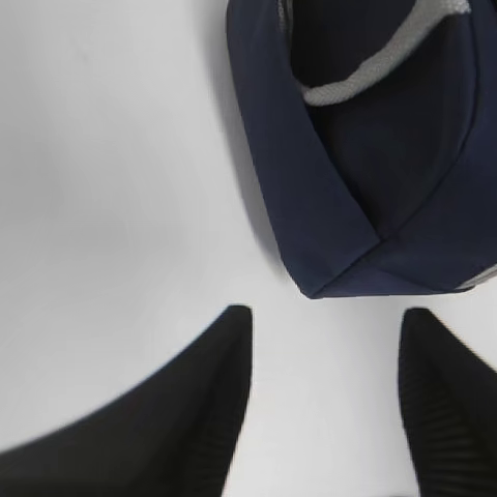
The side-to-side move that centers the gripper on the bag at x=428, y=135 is 3.8 cm right.
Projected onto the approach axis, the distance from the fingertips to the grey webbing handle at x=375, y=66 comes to 12.6 cm.
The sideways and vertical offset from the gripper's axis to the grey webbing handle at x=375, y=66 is 1.9 cm right and 6.0 cm up.
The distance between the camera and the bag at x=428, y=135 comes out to 19.8 cm.
